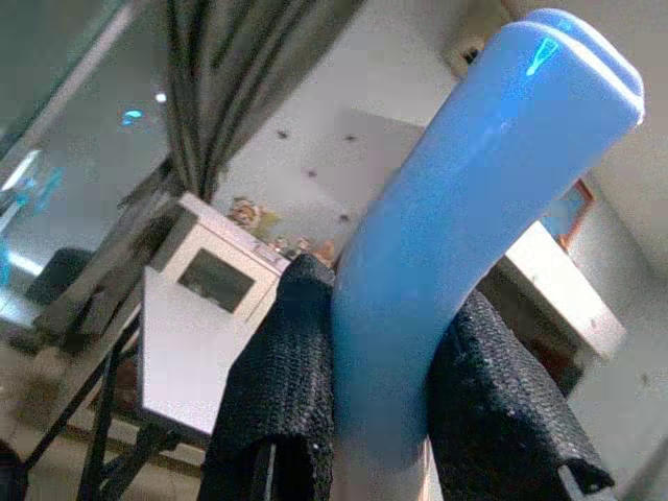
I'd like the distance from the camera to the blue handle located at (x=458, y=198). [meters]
~0.064 meters.
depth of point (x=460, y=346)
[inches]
~2.5 inches.
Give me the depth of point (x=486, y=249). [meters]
~0.066 meters.
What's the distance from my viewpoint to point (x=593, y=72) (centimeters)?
~6.1 centimeters.
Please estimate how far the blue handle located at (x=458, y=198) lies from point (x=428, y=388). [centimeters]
~3.2 centimeters.
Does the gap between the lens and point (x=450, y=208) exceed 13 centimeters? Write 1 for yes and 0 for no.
0
